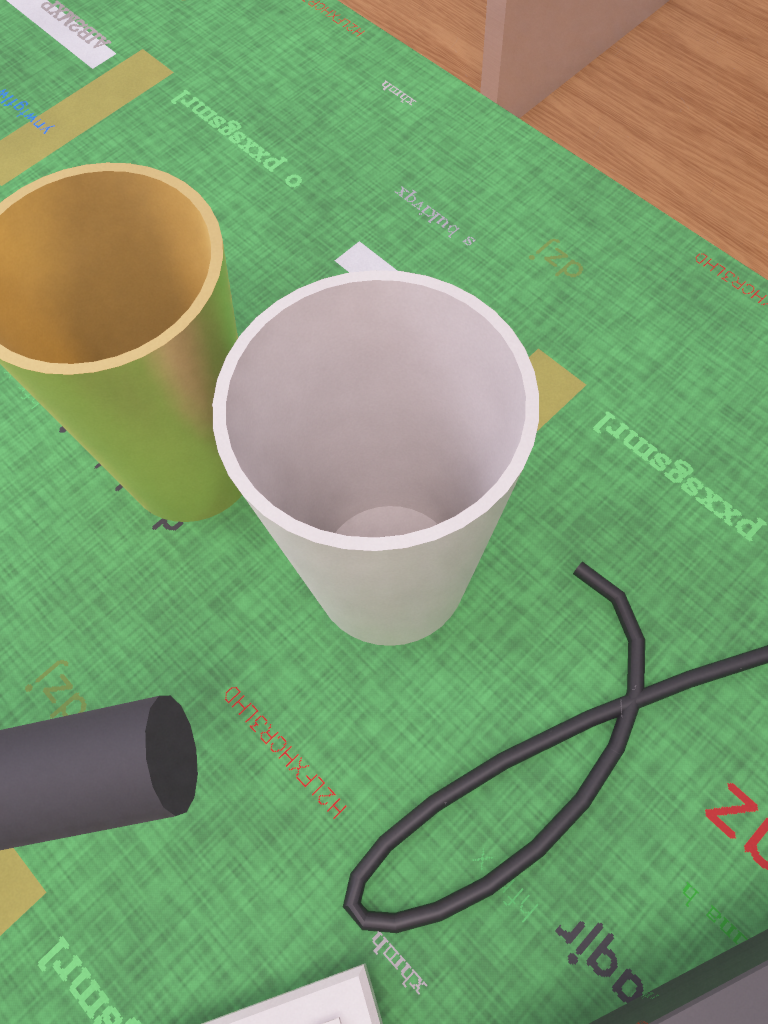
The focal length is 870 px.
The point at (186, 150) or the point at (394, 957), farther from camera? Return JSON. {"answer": "point at (186, 150)"}
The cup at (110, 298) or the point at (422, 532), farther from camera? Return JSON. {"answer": "cup at (110, 298)"}
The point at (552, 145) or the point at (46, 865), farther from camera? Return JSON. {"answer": "point at (552, 145)"}
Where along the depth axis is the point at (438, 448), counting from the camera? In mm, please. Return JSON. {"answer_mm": 262}
